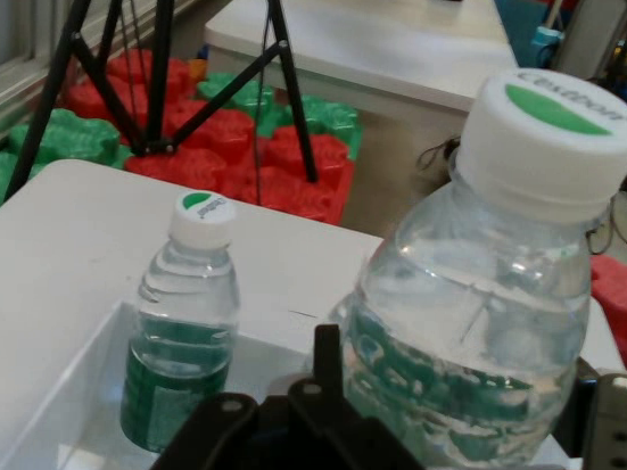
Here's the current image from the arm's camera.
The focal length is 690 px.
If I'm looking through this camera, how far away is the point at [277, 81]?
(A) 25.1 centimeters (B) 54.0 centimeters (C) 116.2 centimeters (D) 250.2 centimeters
(C)
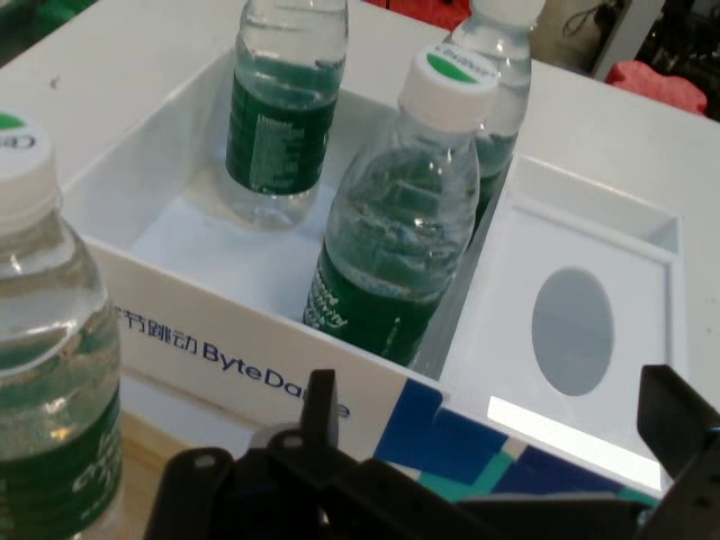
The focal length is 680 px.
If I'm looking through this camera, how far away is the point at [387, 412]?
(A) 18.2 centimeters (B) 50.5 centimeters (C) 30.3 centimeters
(C)
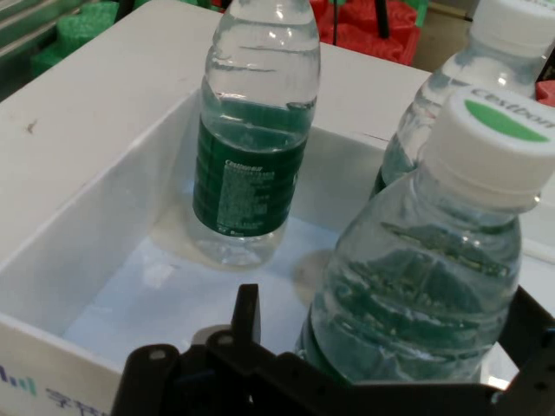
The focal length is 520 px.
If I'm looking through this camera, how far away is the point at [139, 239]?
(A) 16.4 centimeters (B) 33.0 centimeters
(B)
